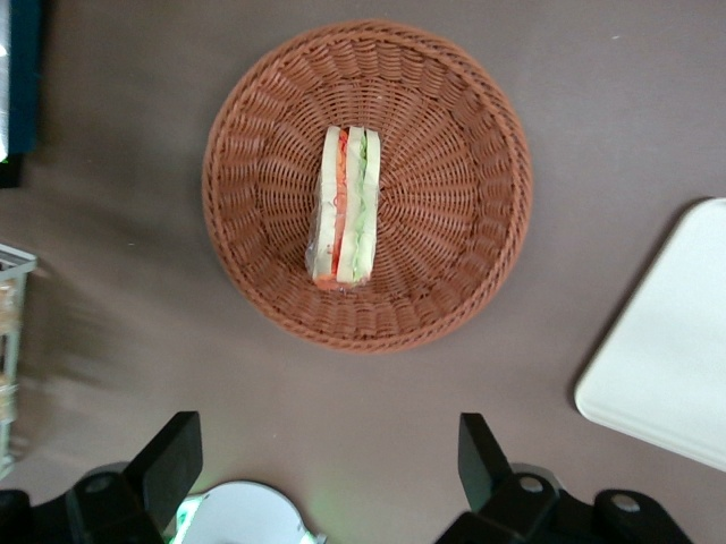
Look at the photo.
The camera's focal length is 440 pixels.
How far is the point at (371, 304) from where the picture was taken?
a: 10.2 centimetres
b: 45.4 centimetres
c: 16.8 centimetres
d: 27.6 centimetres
b

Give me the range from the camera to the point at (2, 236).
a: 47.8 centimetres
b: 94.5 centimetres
a

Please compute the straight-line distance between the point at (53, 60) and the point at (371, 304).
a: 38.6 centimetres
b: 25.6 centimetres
a

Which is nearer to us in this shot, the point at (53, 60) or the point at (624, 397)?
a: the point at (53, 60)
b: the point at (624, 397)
a

